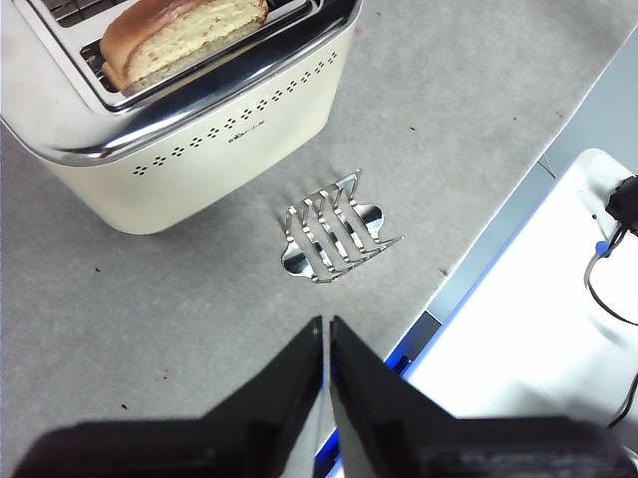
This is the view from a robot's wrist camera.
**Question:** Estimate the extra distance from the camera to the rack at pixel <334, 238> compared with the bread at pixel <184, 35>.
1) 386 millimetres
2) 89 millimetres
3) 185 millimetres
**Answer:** 3

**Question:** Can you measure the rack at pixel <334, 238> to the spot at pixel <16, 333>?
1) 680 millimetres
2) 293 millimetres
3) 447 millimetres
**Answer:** 2

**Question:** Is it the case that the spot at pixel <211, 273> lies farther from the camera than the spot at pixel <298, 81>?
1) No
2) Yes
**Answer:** 2

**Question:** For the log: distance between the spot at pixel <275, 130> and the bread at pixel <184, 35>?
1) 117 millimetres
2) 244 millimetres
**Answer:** 1

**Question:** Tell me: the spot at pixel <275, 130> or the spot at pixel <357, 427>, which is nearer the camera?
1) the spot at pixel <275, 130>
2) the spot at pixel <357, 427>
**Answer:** 2

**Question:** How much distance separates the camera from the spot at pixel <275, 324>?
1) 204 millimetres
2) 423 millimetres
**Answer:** 2

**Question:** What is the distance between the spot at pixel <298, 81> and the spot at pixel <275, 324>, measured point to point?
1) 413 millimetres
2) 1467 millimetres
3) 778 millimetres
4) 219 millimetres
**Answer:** 4

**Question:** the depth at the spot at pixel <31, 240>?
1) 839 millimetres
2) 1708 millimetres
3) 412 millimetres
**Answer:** 3

